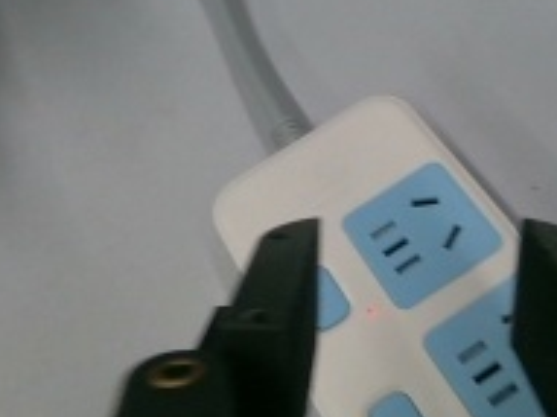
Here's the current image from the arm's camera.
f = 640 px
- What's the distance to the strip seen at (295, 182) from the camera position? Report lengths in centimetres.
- 19 cm
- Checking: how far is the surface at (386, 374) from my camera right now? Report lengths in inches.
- 6 in
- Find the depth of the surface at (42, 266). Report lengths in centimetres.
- 24 cm
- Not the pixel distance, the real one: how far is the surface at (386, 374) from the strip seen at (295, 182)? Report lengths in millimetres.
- 65 mm
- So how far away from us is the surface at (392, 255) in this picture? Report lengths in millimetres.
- 172 mm
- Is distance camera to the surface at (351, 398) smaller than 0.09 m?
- no
